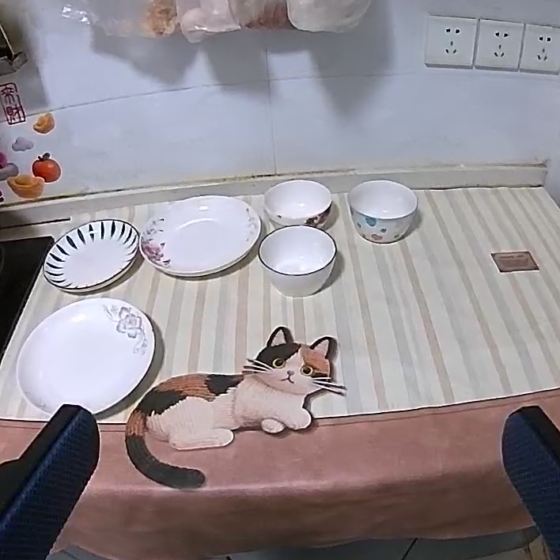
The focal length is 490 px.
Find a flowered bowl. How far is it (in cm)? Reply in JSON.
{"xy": [297, 203], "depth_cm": 88.7}
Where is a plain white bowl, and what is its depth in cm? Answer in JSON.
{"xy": [297, 260], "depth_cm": 79.3}
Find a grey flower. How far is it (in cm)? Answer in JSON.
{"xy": [86, 355], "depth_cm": 68.2}
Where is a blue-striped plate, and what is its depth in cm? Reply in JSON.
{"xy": [92, 255], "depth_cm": 85.0}
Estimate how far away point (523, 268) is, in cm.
79.4
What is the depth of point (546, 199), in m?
0.940
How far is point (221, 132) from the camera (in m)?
0.873
